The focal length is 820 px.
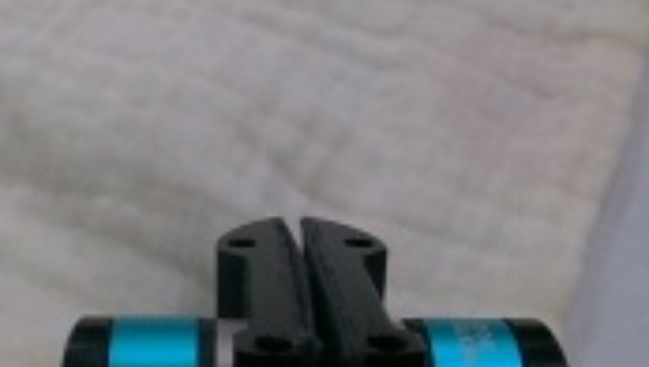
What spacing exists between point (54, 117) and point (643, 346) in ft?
0.33

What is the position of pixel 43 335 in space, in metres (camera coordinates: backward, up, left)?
(-0.111, -0.022, 0.040)

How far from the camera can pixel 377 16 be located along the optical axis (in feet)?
0.52

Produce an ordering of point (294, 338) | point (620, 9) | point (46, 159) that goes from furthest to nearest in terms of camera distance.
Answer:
point (620, 9) → point (46, 159) → point (294, 338)

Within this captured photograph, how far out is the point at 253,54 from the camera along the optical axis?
147 millimetres

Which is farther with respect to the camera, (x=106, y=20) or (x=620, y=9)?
(x=620, y=9)

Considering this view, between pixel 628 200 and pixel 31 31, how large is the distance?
0.11 meters

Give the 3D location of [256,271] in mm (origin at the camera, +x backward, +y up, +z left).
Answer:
(-90, -10, 8)

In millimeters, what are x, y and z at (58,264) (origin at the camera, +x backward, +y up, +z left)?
(-118, -12, 40)

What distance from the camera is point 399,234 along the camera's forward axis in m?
0.13

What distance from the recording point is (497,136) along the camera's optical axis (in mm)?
145

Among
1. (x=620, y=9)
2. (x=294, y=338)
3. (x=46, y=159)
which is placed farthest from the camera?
(x=620, y=9)

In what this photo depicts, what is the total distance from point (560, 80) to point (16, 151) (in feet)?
0.32

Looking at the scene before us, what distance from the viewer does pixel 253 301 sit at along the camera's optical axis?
0.08m

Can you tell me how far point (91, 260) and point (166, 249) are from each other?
0.45 inches

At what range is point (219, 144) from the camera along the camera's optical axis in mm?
135

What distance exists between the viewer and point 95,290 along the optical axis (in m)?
0.12

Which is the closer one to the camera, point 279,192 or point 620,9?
point 279,192

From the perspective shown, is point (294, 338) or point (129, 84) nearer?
point (294, 338)

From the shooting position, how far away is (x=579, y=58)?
0.16 meters

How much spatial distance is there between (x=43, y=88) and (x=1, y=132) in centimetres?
1.1

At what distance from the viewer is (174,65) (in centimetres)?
14.3

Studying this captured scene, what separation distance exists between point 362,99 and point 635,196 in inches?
1.89
